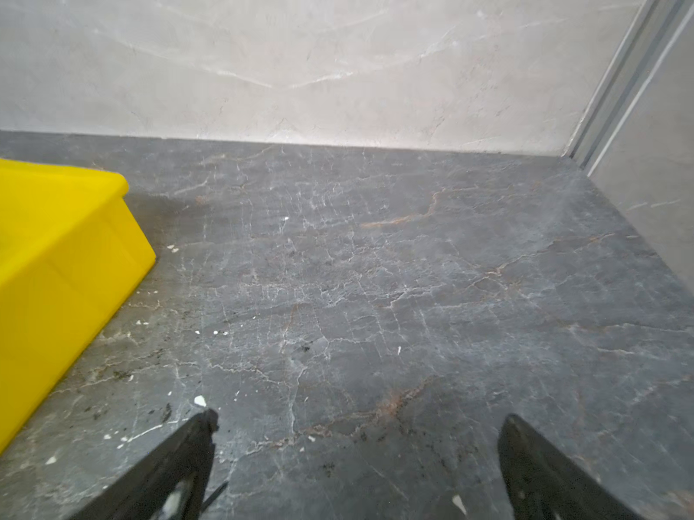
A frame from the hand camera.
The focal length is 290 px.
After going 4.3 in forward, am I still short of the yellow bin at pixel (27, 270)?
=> no
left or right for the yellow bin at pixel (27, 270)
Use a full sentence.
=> Horizontally, the yellow bin at pixel (27, 270) is offset from the gripper to the left.
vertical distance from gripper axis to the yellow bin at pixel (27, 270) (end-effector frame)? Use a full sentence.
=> In the tool frame, the up-or-down offset from the tool line to the yellow bin at pixel (27, 270) is 0.4 in up.
